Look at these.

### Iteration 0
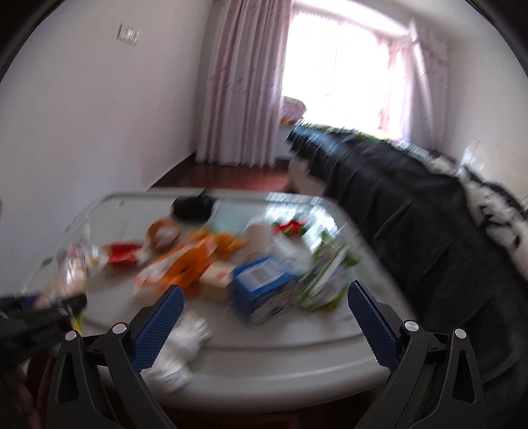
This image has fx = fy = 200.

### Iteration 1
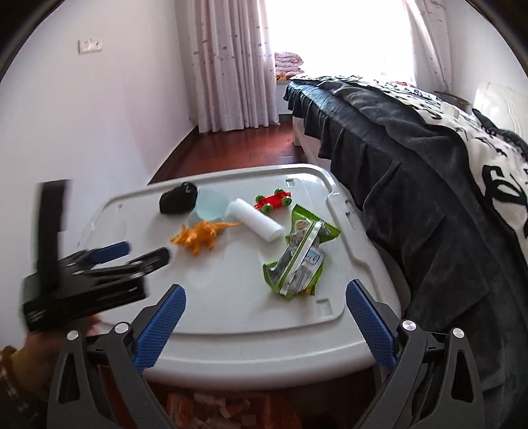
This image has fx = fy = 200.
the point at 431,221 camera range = 0.196 meters
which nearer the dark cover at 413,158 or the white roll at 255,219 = The dark cover
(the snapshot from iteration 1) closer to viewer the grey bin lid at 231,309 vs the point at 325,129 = The grey bin lid at 231,309
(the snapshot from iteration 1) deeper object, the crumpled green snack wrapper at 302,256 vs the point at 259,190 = The point at 259,190
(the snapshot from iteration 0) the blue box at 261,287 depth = 0.200 meters
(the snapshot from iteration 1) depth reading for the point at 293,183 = 0.434 meters
